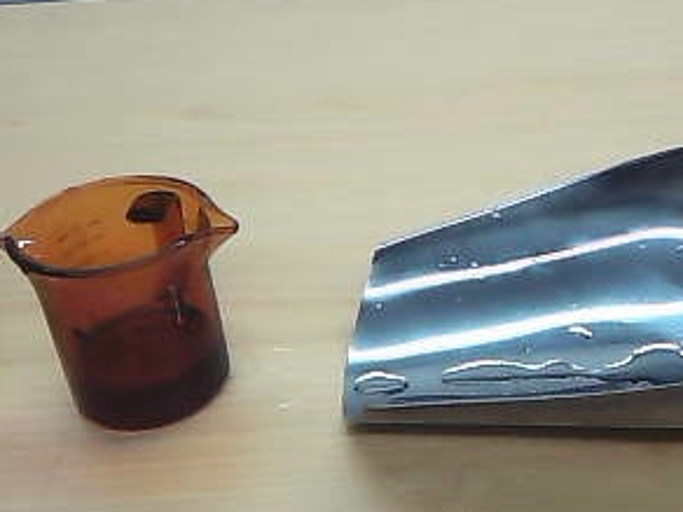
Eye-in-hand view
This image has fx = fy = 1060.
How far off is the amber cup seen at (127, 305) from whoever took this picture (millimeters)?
About 316 mm.

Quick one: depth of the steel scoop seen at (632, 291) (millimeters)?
About 335 mm.

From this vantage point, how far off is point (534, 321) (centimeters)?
About 33.8 cm.

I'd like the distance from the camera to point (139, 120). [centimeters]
About 53.9 cm.

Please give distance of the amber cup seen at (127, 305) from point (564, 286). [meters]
About 0.138 m.

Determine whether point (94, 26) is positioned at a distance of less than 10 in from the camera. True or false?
False.

